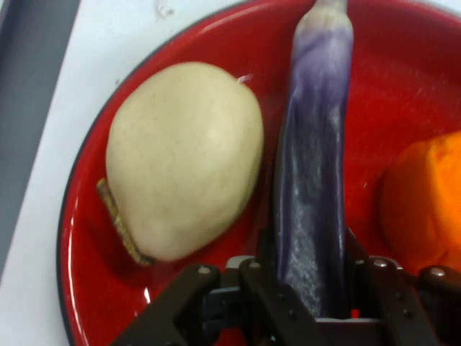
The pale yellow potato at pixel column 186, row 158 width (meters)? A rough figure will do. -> 0.08 m.
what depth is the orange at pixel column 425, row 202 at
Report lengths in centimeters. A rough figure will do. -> 18 cm.
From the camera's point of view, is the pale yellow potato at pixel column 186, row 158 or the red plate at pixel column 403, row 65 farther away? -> The red plate.
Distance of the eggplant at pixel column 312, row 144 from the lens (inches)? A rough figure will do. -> 7 in.
